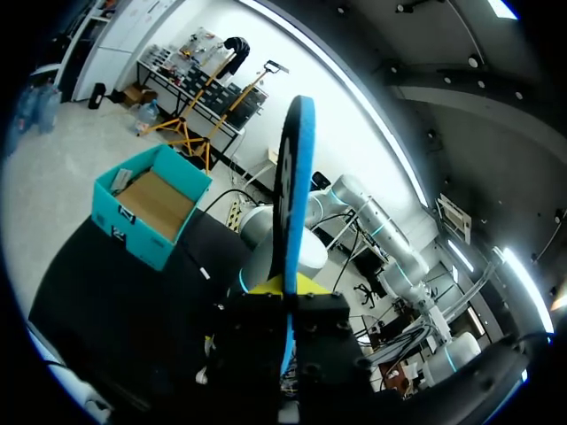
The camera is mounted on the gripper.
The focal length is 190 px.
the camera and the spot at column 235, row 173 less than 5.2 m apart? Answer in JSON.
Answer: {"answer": true}
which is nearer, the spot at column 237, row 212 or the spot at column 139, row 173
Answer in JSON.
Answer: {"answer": "spot at column 139, row 173"}
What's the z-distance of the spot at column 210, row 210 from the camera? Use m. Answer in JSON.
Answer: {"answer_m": 2.2}
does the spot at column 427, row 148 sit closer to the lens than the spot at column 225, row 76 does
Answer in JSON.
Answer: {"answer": false}
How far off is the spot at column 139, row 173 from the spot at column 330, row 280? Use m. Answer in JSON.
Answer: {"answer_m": 3.3}
